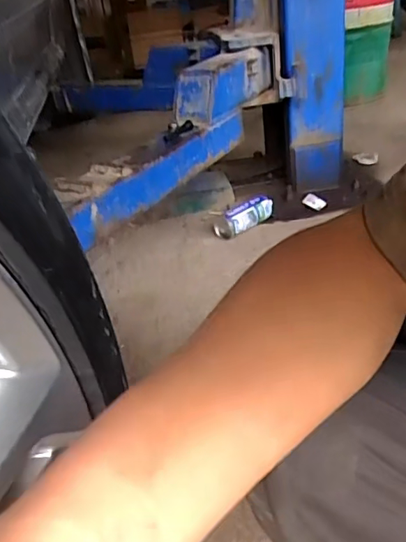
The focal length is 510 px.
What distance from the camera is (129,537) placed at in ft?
0.460

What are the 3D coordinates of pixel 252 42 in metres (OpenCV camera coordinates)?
(0.142, -0.602, 1.457)

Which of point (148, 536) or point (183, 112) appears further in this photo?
point (183, 112)

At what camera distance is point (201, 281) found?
3.778 ft

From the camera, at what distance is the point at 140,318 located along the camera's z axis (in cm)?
104.4

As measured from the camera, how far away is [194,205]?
5.336ft

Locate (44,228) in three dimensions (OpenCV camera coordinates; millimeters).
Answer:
(-72, -18, 249)

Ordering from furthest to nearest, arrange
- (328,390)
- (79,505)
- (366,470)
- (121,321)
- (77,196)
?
(121,321)
(77,196)
(366,470)
(328,390)
(79,505)

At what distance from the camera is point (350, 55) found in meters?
2.638

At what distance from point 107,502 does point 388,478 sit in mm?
160

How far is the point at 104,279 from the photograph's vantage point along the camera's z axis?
120.6 centimetres

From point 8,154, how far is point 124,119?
262.9 centimetres

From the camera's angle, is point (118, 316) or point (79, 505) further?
point (118, 316)

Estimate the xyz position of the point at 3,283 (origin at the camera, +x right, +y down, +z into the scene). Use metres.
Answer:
(-0.082, 0.007, 0.224)

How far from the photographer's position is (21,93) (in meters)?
2.246

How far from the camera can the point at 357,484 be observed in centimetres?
23.7

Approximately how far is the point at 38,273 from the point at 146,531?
0.437 ft

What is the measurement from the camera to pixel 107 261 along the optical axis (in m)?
1.309

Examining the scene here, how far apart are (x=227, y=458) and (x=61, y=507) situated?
59 millimetres

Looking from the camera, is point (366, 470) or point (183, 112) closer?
point (366, 470)

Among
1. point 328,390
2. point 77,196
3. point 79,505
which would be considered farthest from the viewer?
point 77,196

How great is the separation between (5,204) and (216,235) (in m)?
1.191

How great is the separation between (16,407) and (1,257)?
0.225 feet
